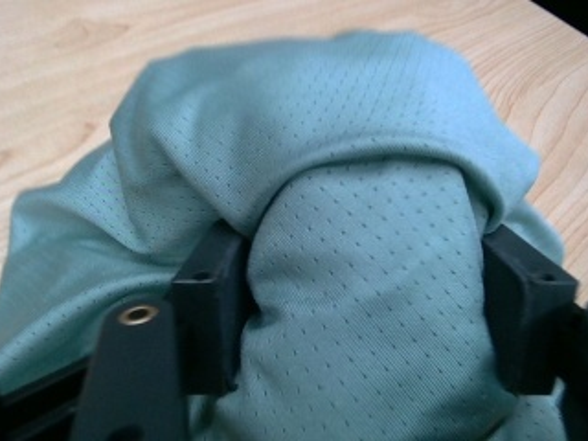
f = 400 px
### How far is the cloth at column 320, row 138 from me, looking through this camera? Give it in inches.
3.2 in, roughly.

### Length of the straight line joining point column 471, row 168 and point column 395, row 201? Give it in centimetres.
Close to 1.8 cm.

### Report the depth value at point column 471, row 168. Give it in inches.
3.1 in from the camera.

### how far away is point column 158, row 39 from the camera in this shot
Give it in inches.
8.6 in.

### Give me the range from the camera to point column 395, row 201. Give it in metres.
Somewhere near 0.076 m.

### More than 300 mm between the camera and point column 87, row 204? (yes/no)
No

